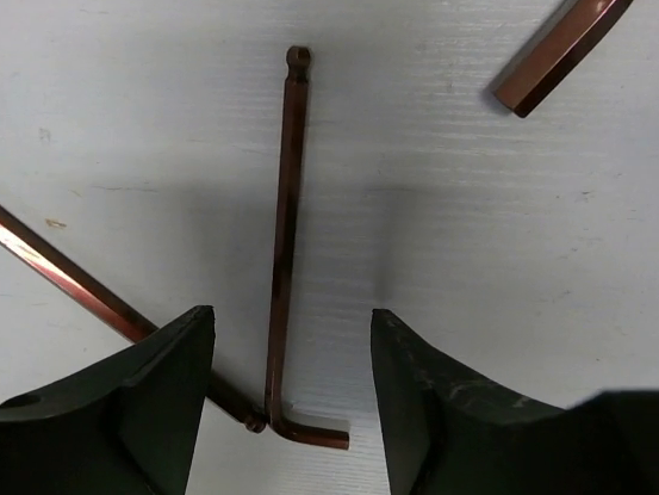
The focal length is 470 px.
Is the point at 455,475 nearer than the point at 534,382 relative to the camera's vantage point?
Yes

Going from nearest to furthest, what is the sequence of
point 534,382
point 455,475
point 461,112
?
point 455,475, point 461,112, point 534,382

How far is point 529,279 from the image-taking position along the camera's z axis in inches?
5.59

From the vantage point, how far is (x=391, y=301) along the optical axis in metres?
0.150

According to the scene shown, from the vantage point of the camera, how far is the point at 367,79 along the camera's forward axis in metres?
0.117

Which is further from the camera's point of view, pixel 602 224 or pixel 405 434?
pixel 602 224

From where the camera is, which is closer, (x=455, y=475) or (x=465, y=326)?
(x=455, y=475)

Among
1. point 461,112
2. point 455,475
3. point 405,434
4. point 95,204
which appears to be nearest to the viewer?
point 455,475

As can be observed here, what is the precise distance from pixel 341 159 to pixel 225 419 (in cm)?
11.8

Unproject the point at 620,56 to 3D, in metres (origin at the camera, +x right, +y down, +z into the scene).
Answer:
(0.066, -0.044, 0.111)

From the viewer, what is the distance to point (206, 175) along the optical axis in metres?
0.133

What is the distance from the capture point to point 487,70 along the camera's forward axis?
4.50 inches

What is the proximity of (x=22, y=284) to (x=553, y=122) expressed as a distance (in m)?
0.175

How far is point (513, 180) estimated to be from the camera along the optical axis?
0.418ft

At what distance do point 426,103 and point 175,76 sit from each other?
0.211 ft

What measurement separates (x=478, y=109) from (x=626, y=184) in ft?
0.147

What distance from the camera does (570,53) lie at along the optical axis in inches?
4.07

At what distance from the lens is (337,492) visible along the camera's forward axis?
203 millimetres

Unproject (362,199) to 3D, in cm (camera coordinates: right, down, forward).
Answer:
(0.9, -1.3, 13.3)

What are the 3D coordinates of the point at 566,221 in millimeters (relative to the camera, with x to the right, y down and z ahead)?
(65, -7, 132)

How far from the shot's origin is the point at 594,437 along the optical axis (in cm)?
3.9

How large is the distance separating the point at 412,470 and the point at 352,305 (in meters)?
0.069

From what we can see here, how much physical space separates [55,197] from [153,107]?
0.152 feet
